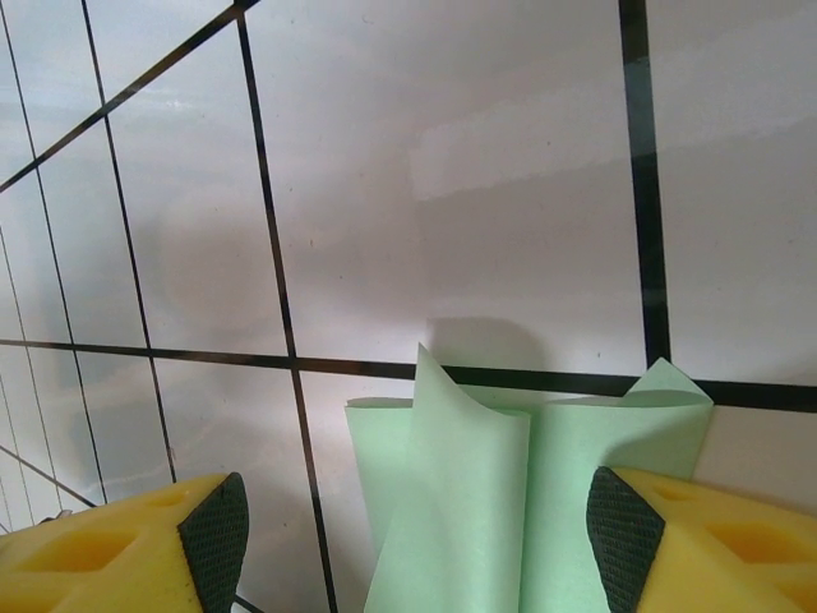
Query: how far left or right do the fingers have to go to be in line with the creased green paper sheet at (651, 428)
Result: The horizontal offset in the image from the tool tip to the creased green paper sheet at (651, 428) is 4.0 centimetres right.
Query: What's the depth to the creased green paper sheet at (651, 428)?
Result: From the lens, the creased green paper sheet at (651, 428) is about 8.6 centimetres away.
